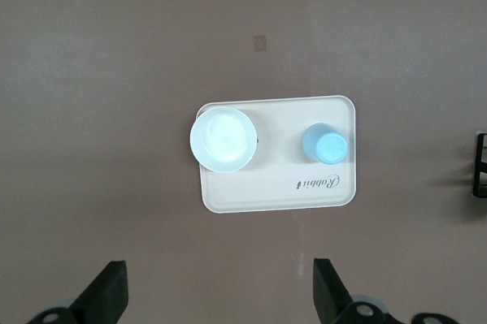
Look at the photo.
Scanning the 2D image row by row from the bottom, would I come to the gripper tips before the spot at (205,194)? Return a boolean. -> True
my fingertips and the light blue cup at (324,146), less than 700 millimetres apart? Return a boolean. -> True
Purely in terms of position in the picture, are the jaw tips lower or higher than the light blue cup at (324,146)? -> Lower
